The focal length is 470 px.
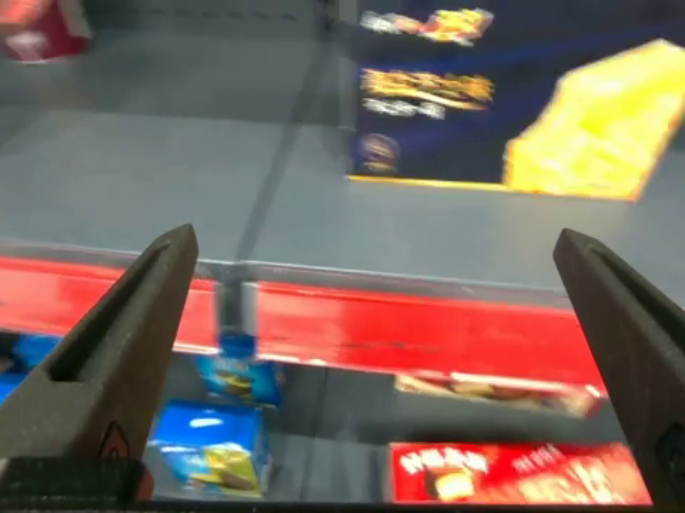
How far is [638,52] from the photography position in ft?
0.69

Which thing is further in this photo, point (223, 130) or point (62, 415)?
point (223, 130)

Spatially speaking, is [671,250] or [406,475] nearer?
[671,250]

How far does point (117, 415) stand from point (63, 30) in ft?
1.42

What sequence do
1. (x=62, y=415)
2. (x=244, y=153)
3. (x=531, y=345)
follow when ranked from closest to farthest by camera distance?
(x=62, y=415), (x=531, y=345), (x=244, y=153)

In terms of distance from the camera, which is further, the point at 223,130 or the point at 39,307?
the point at 223,130

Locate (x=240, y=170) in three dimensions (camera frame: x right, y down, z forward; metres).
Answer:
(-0.062, -0.053, 0.287)

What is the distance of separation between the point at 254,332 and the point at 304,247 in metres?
0.05

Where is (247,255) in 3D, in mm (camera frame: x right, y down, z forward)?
(-46, 0, 232)

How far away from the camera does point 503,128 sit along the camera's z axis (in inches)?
9.56

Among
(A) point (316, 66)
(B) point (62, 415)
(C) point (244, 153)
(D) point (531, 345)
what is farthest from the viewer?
(A) point (316, 66)

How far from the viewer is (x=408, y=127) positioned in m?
0.25

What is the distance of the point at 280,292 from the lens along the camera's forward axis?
0.737 feet

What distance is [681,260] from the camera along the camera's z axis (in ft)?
0.75

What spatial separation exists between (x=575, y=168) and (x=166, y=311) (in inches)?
9.19

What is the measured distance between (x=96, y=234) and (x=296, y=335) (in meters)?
0.12

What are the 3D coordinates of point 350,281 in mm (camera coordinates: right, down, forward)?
(4, 12, 222)

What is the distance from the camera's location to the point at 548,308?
211 millimetres

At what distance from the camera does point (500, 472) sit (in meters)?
0.45

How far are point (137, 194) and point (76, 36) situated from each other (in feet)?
0.78

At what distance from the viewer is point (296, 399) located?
62.6 centimetres

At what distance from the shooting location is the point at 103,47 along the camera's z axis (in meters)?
0.42

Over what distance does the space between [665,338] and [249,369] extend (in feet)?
1.71
